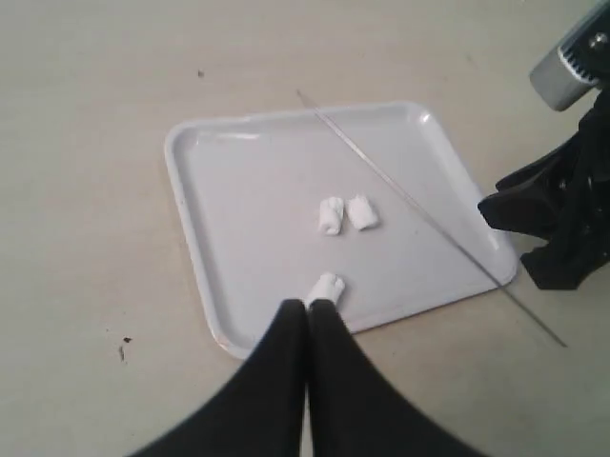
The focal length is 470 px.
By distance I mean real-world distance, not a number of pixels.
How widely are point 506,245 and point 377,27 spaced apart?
279 millimetres

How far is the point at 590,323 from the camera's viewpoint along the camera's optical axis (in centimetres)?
39.0

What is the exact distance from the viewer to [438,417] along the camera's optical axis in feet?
1.032

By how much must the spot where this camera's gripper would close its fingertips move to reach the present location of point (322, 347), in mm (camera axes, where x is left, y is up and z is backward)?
(-2, 5, 29)

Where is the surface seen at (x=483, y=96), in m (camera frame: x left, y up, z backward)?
(-0.195, 0.120, -0.512)

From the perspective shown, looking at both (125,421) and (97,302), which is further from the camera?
(97,302)

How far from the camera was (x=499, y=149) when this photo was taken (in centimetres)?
47.4

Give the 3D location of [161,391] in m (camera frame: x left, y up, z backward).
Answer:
(0.084, -0.109, -0.279)

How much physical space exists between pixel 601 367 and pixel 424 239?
167mm

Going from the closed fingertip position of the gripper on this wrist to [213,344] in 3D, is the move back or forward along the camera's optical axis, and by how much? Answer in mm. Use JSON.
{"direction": "forward", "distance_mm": 181}

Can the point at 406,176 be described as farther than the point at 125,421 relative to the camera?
Yes

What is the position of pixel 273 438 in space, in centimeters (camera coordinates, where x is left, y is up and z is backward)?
(0.4, -3.0, -6.2)

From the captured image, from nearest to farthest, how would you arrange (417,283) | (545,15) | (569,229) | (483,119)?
(569,229), (417,283), (483,119), (545,15)

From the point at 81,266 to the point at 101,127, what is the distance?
0.375 ft

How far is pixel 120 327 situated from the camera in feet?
0.956

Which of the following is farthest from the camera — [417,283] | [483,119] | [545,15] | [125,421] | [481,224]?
[545,15]

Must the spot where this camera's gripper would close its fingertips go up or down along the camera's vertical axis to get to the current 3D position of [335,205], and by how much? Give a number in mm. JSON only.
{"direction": "up", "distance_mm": 34}

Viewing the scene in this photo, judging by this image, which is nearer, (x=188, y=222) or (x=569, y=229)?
(x=569, y=229)

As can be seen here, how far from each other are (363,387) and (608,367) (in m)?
0.386

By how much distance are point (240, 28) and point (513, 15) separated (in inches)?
14.90

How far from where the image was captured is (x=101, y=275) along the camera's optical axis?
0.997 ft

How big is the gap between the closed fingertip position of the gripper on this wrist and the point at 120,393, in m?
0.202

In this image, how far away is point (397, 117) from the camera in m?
0.453

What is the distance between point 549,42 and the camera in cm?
60.9

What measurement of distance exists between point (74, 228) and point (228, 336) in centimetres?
12.6

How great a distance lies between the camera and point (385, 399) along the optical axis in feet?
0.242

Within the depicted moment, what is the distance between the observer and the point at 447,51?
0.537m
